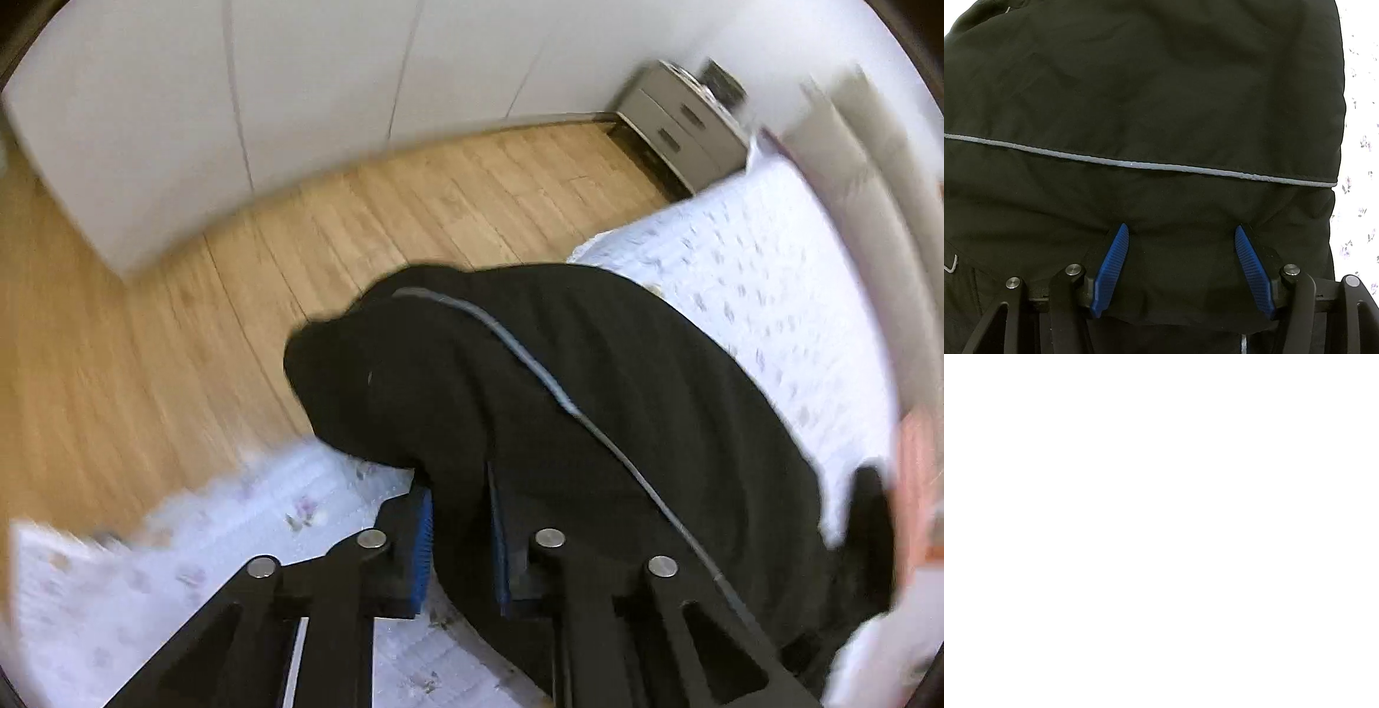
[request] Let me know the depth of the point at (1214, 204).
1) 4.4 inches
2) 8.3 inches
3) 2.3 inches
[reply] 1)
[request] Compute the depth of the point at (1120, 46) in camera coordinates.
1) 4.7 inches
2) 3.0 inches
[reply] 1)
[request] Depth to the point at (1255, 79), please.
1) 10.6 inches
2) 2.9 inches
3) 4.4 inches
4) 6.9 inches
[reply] 3)
